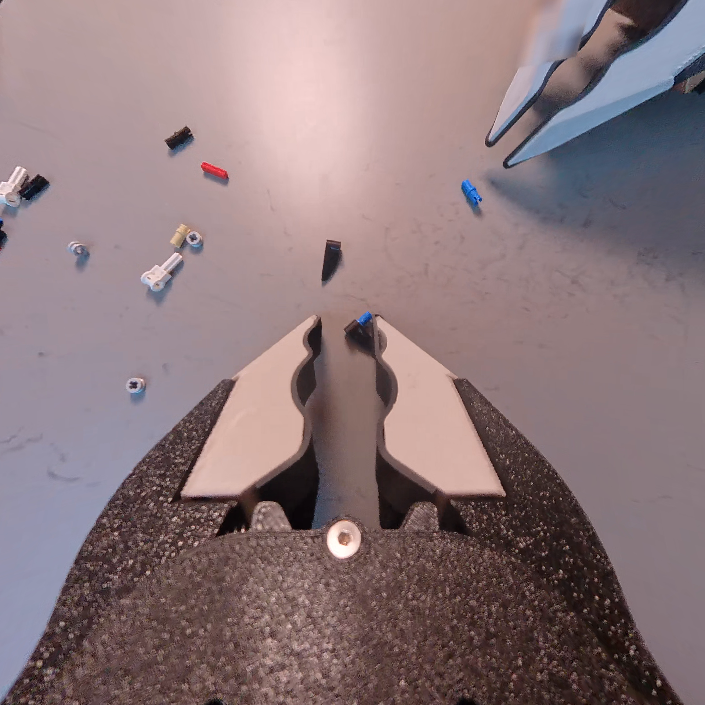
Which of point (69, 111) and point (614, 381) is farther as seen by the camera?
point (69, 111)

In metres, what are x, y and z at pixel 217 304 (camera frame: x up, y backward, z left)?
(0.026, -0.160, 0.073)

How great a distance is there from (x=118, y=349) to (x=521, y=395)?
0.692 feet

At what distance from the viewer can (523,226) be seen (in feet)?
0.552

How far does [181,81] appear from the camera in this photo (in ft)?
0.601

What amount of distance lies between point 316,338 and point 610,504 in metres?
0.162

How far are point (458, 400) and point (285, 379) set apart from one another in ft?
0.176

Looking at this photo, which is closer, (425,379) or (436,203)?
(425,379)

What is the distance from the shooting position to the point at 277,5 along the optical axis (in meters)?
0.193

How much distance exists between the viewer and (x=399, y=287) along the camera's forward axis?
0.162 metres

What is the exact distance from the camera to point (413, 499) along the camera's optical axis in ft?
0.231

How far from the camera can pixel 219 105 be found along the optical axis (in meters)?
0.180

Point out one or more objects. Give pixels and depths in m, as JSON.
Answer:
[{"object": "black-and-blue pin", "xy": [359, 329], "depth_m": 0.154}]

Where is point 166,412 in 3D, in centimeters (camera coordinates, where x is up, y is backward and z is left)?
(-3.0, -15.0, 9.4)

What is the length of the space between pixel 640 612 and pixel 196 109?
0.352 meters

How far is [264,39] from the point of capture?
18.9cm

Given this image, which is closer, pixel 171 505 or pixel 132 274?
pixel 171 505

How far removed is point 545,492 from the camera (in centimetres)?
6.4
